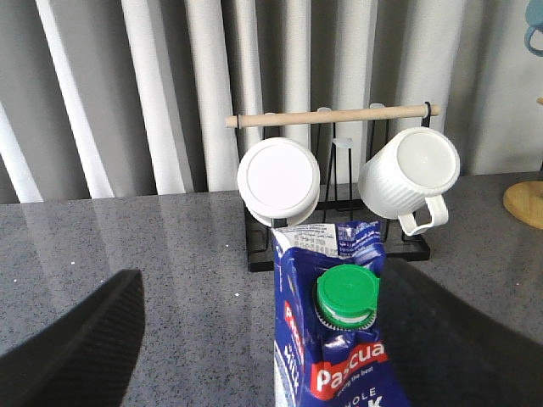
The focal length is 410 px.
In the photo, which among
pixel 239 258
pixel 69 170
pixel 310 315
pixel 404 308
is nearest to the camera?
pixel 404 308

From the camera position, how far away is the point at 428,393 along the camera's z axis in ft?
0.275

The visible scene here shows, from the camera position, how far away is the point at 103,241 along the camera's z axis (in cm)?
57.4

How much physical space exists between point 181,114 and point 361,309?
0.499 metres

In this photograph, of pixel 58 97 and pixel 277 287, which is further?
pixel 58 97

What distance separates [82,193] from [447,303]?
2.355 feet

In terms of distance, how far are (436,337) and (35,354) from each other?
7.2 cm

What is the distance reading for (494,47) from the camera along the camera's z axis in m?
0.606

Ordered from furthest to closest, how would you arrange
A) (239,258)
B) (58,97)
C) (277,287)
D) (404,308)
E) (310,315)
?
(58,97) → (239,258) → (277,287) → (310,315) → (404,308)

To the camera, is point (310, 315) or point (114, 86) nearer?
point (310, 315)

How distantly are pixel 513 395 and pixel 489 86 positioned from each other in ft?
2.191

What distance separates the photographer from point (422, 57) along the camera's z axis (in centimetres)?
59.7

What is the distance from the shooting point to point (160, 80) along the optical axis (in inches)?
23.10

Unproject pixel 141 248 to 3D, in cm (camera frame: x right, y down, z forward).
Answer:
(-17.4, 8.5, 55.6)

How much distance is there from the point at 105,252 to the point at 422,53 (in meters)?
0.516

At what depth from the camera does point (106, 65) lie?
1.931 ft

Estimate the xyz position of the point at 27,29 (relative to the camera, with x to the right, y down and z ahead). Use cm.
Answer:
(-33.3, -21.2, 57.1)

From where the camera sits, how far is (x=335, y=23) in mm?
588

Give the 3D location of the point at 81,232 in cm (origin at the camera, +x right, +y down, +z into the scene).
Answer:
(-27.0, 6.8, 59.4)

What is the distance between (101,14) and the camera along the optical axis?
0.560 meters

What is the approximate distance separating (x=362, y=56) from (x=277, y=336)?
445mm

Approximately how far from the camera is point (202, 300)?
46.9 centimetres

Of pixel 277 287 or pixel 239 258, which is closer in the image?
pixel 277 287
